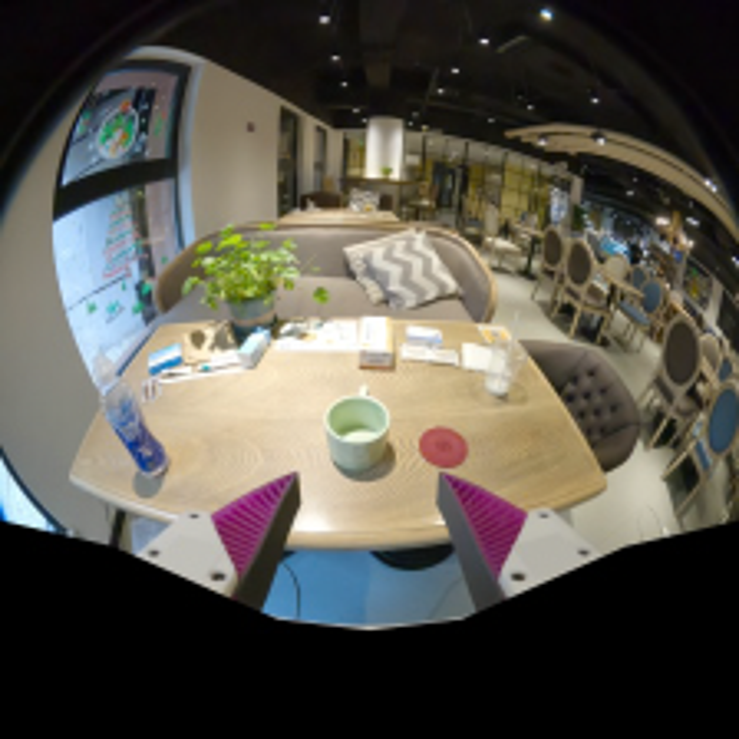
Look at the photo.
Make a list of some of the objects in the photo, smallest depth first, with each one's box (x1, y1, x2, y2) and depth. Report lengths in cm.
red round coaster: [419, 426, 468, 468], 49.3 cm
light green mug: [323, 386, 389, 472], 50.1 cm
clear drinking glass: [485, 340, 528, 396], 54.7 cm
green potted plant: [181, 224, 330, 337], 60.6 cm
white tissue box: [360, 317, 396, 370], 69.2 cm
gray tufted chair: [521, 340, 640, 472], 82.1 cm
gray zigzag pillow: [366, 234, 459, 310], 139.8 cm
gray sofa: [155, 224, 498, 323], 157.7 cm

